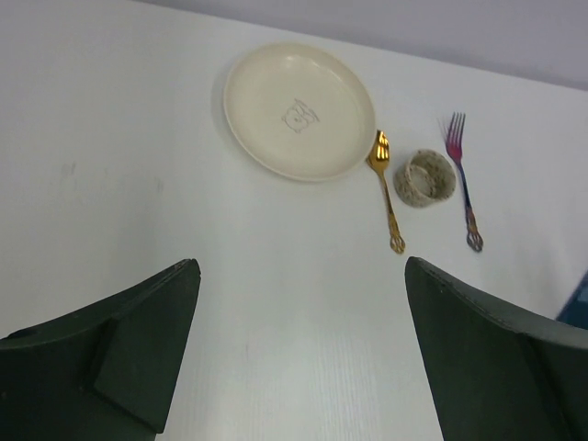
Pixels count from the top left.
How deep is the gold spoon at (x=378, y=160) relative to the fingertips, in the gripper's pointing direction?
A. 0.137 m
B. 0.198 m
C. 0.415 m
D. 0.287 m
D

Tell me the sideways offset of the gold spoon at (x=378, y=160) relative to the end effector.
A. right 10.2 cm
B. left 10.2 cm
A

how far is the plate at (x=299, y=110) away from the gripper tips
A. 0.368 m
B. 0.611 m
A

